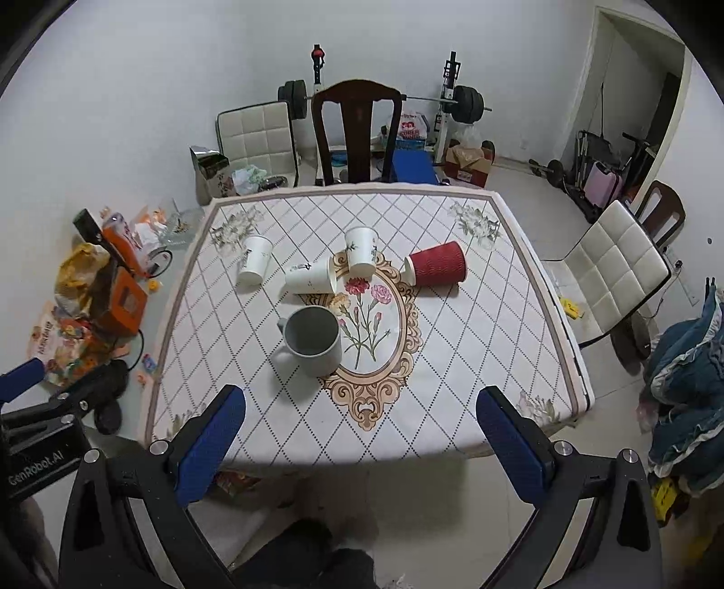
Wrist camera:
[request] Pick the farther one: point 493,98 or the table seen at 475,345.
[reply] point 493,98
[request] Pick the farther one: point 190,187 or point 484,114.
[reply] point 484,114
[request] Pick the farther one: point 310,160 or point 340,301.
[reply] point 310,160
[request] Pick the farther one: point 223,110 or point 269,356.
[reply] point 223,110
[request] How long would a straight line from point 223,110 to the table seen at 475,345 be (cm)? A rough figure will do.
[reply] roughly 170 cm
